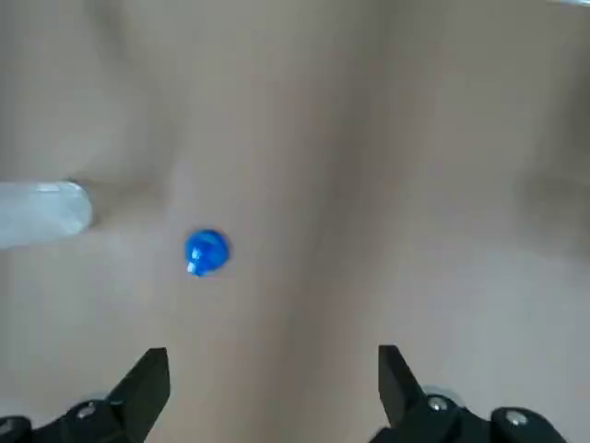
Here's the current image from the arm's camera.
| width (the cap) (cm) | 6.7 |
| measured depth of the bottle (cm) | 48.4 |
